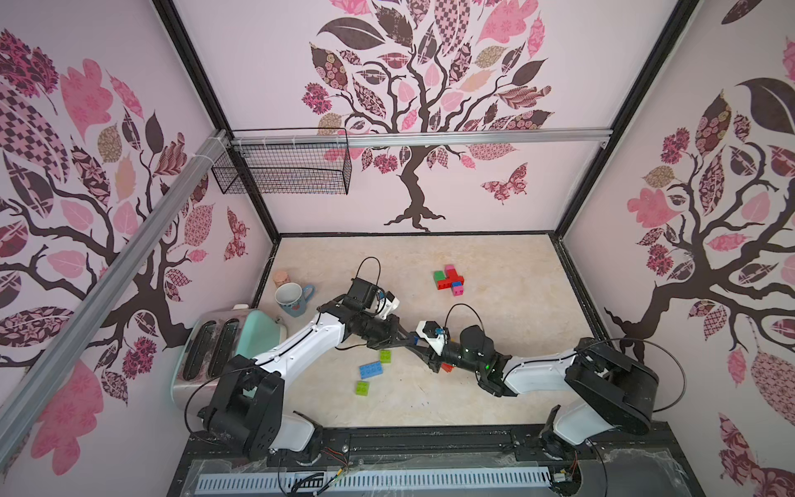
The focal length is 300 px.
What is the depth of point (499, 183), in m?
1.12
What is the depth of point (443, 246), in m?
1.20
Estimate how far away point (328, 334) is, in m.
0.56
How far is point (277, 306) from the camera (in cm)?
92.6
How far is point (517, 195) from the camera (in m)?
1.16
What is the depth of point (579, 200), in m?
1.12
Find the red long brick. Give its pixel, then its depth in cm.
(442, 284), 106.1 cm
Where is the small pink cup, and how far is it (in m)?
(280, 278), 0.956 m
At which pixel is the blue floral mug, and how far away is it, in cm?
(291, 297), 97.9 cm
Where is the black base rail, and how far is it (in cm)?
(417, 449), 76.2 cm
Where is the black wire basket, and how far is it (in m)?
(273, 157), 0.940 m
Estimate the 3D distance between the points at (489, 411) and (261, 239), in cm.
101.0
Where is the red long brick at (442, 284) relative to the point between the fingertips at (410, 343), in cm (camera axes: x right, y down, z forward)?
11.8, -13.6, 26.0
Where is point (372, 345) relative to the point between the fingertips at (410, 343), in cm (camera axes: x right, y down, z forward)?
-9.4, -0.7, -4.5
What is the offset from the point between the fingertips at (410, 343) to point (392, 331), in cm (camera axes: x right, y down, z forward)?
-4.4, -5.1, -8.3
